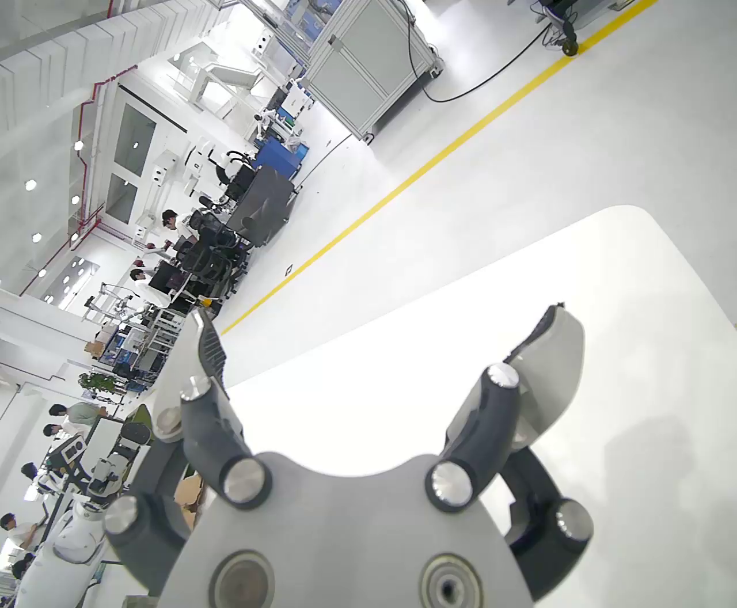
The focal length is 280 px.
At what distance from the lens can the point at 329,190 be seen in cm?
310.5

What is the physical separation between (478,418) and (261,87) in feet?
22.08

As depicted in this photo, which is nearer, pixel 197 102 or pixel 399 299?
pixel 399 299

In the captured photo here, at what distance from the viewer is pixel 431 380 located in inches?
12.61

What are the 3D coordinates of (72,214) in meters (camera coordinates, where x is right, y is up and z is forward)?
(-6.069, 1.609, 5.265)

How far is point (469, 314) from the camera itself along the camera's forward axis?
32.0 centimetres

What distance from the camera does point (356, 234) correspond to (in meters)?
2.16

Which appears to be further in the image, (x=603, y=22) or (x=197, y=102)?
(x=197, y=102)

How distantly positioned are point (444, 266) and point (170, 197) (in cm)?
609.4

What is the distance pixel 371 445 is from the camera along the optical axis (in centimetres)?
34.1

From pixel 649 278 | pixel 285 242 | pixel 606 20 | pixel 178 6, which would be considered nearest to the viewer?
pixel 649 278

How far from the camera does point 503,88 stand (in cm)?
159.3

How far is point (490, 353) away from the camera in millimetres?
280

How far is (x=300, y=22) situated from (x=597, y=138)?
4.60 m

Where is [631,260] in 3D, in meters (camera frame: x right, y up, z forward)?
(0.229, 0.026, 0.218)

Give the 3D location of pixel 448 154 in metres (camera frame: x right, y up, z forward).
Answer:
(0.545, 0.876, 1.716)

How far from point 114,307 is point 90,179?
3317 mm

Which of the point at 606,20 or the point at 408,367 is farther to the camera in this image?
the point at 606,20

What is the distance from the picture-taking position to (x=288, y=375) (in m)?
0.57

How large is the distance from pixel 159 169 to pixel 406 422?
652.0cm

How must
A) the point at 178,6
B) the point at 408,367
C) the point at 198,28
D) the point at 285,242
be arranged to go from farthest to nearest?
the point at 198,28
the point at 178,6
the point at 285,242
the point at 408,367

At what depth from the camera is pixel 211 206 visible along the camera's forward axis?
297.8 centimetres

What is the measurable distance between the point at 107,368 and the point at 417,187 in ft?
17.22
